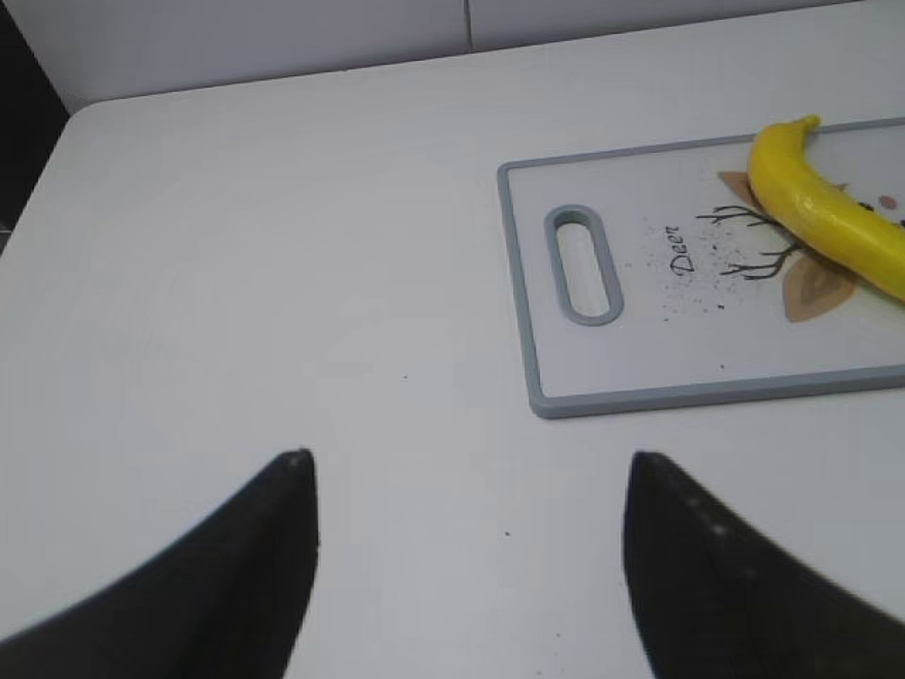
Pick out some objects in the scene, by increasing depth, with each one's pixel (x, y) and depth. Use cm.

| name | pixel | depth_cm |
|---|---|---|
| white cutting board | [675, 327] | 42.4 |
| yellow banana | [823, 217] | 42.7 |

